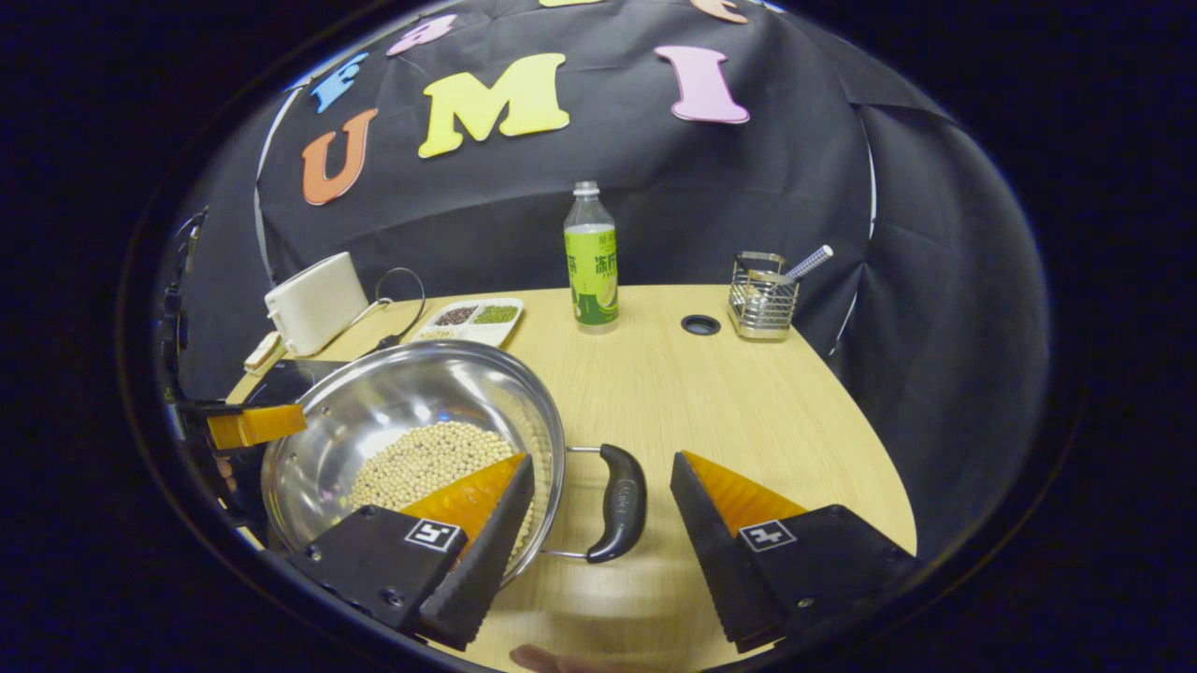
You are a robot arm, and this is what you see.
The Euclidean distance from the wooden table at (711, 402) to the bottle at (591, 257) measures 223 mm.
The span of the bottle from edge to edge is 60 mm.
